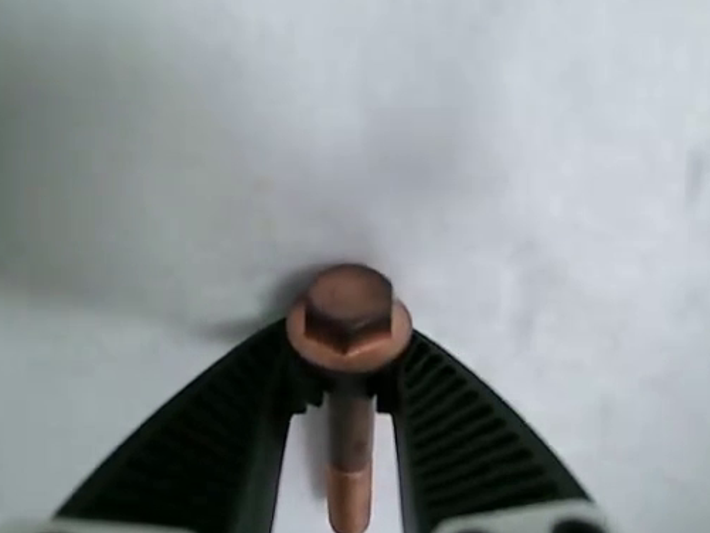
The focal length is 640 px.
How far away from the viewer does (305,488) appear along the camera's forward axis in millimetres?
171

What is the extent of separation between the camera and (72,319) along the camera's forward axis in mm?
137

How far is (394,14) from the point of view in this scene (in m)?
0.10

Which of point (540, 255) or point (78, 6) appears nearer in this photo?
point (78, 6)

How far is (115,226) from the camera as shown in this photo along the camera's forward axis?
122mm

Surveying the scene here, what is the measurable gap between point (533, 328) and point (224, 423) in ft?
0.23

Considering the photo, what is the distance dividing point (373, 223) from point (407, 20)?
0.126ft

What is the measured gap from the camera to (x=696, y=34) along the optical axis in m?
0.10

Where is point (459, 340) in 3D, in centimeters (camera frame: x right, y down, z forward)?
(2.3, 1.6, 14.0)

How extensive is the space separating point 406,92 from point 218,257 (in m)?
0.05

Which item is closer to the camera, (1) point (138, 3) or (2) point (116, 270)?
(1) point (138, 3)

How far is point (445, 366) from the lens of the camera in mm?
112

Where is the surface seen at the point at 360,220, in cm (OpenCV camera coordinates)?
(0.1, -0.9, 12.1)

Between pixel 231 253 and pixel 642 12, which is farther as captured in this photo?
pixel 231 253

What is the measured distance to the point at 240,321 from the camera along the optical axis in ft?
0.45

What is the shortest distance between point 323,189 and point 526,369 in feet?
0.21

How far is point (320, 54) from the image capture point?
10.2cm
